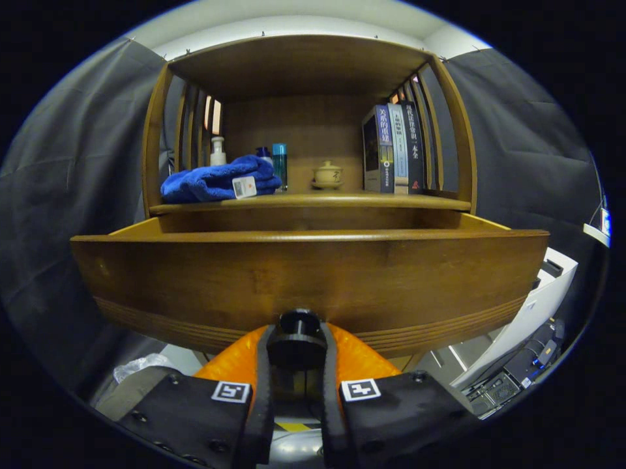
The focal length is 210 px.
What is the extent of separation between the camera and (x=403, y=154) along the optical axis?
0.42 m

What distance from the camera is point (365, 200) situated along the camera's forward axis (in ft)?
0.94

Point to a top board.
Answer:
(299, 61)

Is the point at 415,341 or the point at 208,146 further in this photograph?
the point at 208,146

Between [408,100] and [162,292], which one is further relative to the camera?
[408,100]

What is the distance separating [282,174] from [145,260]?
452 mm

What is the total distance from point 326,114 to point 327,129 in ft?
0.20

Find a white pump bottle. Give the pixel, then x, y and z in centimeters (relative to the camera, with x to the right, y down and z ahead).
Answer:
(217, 151), at (-25.3, -26.2, 49.6)

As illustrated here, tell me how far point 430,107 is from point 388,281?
0.45 m

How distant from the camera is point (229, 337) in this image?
156 millimetres

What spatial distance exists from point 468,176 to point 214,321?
1.362ft

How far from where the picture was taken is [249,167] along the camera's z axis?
0.33 m

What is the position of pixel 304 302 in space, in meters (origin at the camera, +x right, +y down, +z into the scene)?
(-0.006, 0.056, 0.147)

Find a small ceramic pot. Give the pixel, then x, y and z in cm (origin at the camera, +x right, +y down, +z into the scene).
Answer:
(327, 174), at (3.9, -17.7, 53.4)

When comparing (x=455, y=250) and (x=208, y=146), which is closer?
(x=455, y=250)

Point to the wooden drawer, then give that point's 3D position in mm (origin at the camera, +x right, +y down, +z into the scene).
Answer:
(305, 280), at (-5, 36, 143)

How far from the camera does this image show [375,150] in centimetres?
45.9

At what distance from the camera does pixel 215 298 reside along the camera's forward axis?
147mm

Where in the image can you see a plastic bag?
[139,365]

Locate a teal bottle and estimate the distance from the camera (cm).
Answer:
(280,163), 52.4 cm

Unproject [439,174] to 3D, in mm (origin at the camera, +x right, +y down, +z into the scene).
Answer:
(263, -143, 371)

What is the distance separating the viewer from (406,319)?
154mm

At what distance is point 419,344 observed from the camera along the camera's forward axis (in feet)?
0.52
